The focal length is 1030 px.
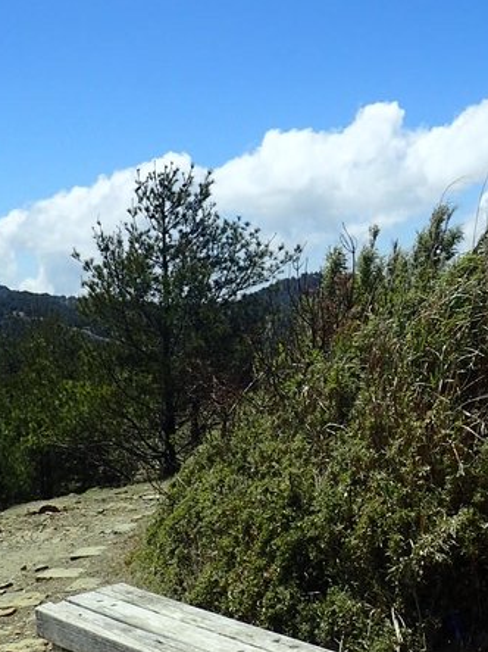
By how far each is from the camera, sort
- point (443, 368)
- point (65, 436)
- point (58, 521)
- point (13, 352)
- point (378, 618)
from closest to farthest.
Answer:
point (378, 618) < point (443, 368) < point (58, 521) < point (65, 436) < point (13, 352)

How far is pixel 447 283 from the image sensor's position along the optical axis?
6.00m

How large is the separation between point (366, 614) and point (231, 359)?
257 inches

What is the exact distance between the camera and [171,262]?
1152cm

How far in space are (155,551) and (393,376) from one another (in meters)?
1.99

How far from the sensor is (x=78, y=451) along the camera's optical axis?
11.5 m

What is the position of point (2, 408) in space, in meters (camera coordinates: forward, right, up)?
(12.60, -2.86, -0.97)

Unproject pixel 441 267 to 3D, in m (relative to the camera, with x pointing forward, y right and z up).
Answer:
(6.53, 1.28, 0.38)

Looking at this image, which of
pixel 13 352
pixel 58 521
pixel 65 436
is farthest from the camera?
pixel 13 352

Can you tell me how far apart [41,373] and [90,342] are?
2538 mm

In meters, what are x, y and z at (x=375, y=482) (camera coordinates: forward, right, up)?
(4.99, 0.64, -0.76)

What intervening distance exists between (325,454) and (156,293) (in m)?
6.00

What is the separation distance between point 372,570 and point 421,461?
0.57 m

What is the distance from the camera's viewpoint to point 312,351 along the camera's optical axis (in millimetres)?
6899

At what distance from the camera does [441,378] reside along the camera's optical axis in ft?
17.7

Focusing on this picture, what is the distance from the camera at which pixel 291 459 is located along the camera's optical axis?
18.8ft

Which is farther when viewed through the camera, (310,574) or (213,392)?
(213,392)

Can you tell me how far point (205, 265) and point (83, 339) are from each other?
2082 millimetres

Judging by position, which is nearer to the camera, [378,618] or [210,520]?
[378,618]

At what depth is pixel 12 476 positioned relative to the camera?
11.0 metres

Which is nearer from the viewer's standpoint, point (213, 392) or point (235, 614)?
point (235, 614)

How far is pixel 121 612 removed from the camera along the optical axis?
4592mm

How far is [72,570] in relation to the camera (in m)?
7.16
